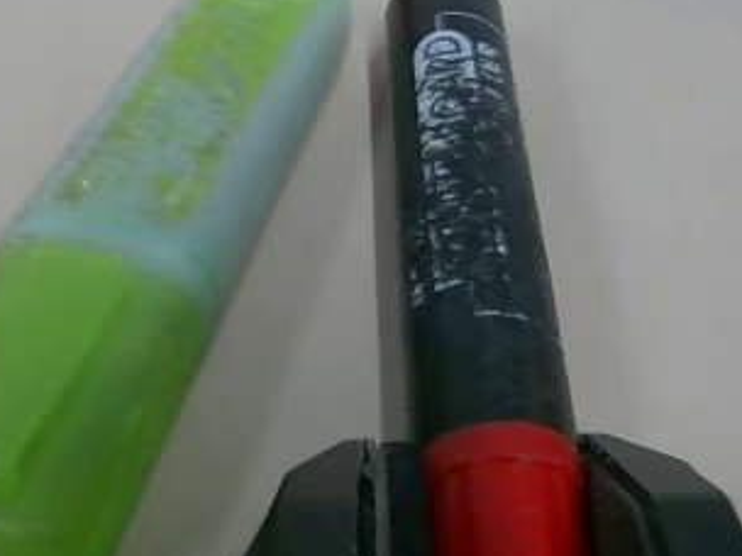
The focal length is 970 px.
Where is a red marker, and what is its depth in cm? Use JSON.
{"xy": [474, 257], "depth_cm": 10.7}
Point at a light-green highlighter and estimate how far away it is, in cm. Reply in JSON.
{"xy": [106, 364], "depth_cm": 9.6}
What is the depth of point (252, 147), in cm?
12.7
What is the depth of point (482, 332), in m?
0.099
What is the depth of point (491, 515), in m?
0.082
